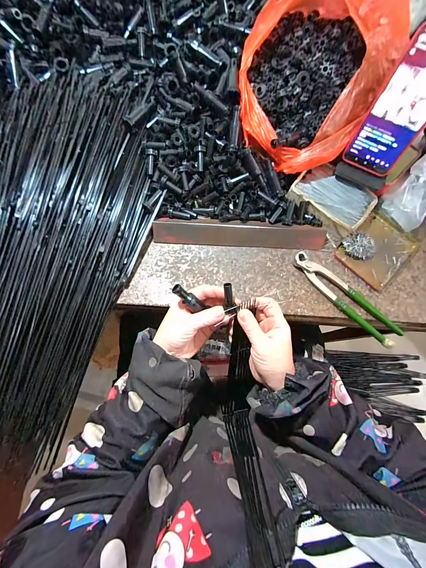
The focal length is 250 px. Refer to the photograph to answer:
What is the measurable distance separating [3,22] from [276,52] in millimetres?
475

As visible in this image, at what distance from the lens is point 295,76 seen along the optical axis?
1.302 feet

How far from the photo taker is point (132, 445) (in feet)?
0.982

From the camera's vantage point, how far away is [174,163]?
42.3 cm

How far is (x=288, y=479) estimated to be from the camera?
24.1 centimetres

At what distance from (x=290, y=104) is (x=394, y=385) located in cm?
123.2

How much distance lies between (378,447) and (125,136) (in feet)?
1.836

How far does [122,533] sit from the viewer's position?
0.654 ft

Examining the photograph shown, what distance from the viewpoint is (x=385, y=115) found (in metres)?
0.358

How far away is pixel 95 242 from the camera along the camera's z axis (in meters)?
0.387

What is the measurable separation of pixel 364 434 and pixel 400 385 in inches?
42.43

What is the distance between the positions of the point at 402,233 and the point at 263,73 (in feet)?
1.182

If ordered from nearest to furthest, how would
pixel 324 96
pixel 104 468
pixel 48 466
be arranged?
pixel 104 468 → pixel 48 466 → pixel 324 96

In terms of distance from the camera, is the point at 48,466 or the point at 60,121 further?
the point at 60,121

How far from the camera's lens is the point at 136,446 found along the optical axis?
0.301 m

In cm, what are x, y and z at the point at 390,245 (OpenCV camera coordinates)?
(31.1, -6.8, 44.0)

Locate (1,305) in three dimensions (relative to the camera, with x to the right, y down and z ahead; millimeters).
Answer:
(-305, 31, 362)

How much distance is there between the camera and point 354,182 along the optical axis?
42.2 centimetres

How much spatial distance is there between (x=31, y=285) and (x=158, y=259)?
0.618 feet

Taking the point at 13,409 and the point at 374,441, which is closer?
the point at 374,441

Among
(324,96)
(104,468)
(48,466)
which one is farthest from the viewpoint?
(324,96)

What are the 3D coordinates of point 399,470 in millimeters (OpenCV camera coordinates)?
(206, 205, 276)
